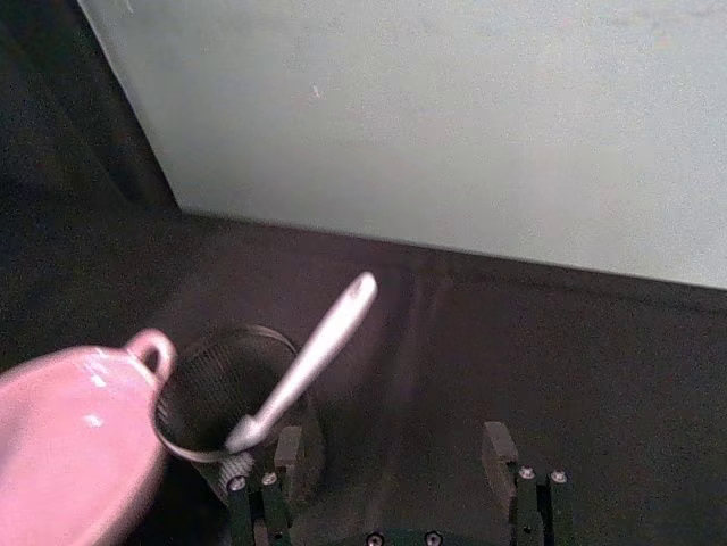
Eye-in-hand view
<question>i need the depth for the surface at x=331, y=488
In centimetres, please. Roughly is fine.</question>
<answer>about 32 centimetres</answer>
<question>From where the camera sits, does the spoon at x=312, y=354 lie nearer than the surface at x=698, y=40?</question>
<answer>yes</answer>
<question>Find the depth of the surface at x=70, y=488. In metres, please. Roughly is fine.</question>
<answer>about 0.33 metres</answer>
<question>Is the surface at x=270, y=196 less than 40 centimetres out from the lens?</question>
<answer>no</answer>
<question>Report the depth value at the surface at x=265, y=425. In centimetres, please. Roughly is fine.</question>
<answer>about 24 centimetres</answer>
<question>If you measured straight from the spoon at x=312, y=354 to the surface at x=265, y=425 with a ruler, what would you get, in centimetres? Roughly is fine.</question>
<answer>about 5 centimetres</answer>
